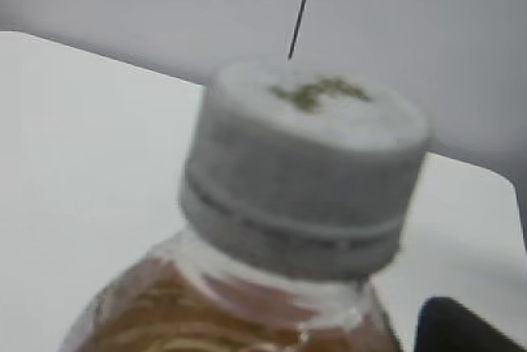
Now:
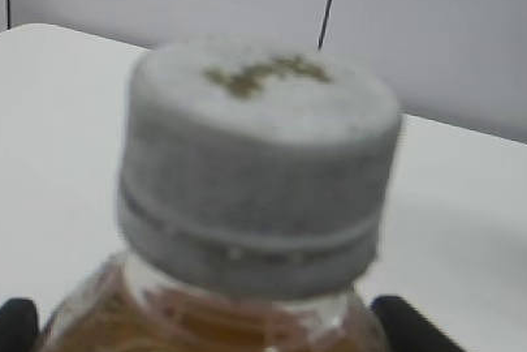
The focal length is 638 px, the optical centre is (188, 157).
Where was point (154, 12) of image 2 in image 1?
[128, 24]
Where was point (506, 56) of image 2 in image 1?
[464, 83]
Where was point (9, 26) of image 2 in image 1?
out of view
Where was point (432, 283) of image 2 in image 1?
[393, 296]
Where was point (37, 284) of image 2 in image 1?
[12, 290]
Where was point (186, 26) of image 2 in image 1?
[159, 40]
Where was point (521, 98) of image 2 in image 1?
[476, 123]
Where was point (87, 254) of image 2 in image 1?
[62, 261]
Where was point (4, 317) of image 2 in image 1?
on the gripper
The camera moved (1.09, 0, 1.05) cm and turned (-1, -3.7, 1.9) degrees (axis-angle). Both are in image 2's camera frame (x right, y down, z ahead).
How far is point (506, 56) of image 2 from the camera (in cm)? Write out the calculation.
In image 1: (464, 83)
Lens distortion: small
Corrected for the turn = (464, 83) rotated by (1, 3.7, -1.9) degrees = (512, 59)
Disparity in x = 512 - 506 = 6 px, too small to triangulate
Estimated depth ≈ 55.3 cm
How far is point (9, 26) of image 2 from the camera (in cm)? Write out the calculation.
In image 1: out of view, so can't triangulate
Estimated depth ≈ 77.4 cm
